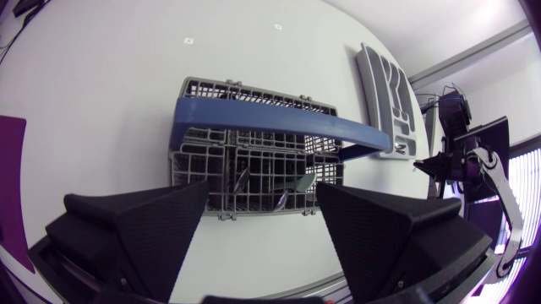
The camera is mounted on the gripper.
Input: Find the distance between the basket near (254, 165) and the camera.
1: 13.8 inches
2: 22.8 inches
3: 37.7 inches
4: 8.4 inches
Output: 4
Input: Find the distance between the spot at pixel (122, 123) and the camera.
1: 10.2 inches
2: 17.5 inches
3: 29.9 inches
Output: 1
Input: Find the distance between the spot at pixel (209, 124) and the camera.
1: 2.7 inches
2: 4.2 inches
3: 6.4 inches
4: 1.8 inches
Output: 2
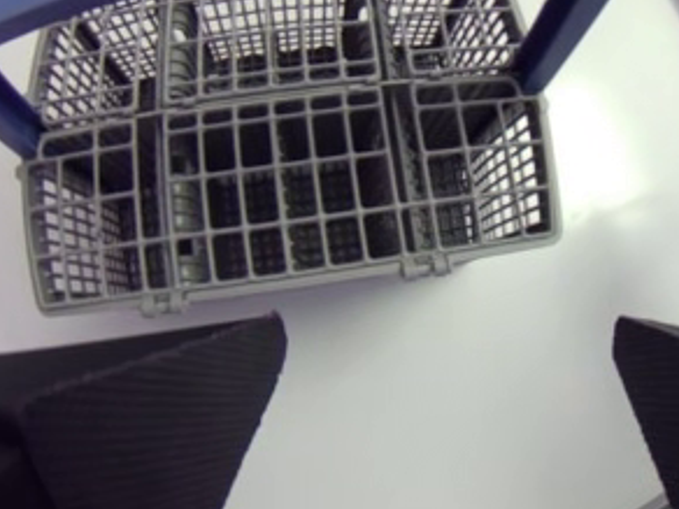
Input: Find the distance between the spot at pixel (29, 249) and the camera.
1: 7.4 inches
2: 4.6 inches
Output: 1
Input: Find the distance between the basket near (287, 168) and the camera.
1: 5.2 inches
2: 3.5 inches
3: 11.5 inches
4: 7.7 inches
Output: 4
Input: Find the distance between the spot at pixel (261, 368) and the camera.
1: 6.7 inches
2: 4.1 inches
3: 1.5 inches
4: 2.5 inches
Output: 2
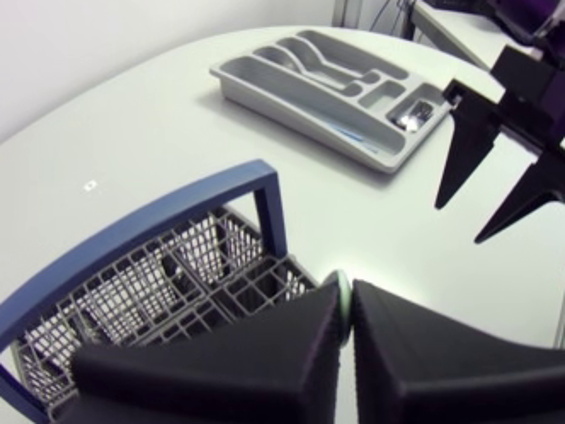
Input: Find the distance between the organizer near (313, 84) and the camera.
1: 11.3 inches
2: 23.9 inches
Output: 2
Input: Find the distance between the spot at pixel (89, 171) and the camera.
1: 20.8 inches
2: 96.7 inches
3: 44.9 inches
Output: 1
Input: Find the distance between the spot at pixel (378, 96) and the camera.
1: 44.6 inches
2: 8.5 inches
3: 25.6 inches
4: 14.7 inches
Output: 3
